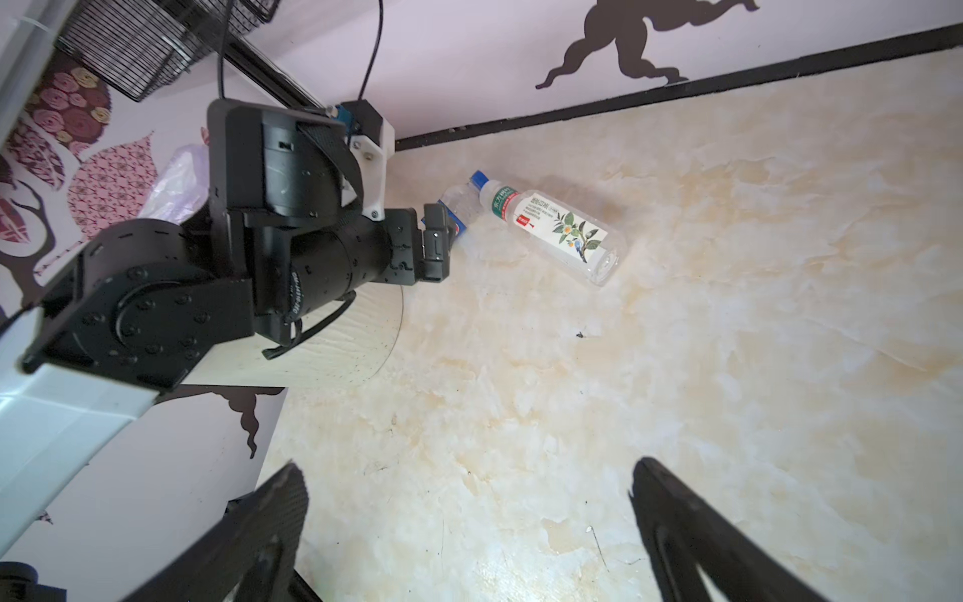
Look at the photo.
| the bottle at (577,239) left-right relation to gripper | Right. |
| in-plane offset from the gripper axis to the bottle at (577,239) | Right by 12.2 cm / down by 3.4 cm. |
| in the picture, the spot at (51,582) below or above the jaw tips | Below. |
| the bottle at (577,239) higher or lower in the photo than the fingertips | Higher. |
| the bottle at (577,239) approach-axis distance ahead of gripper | 28.3 cm. |
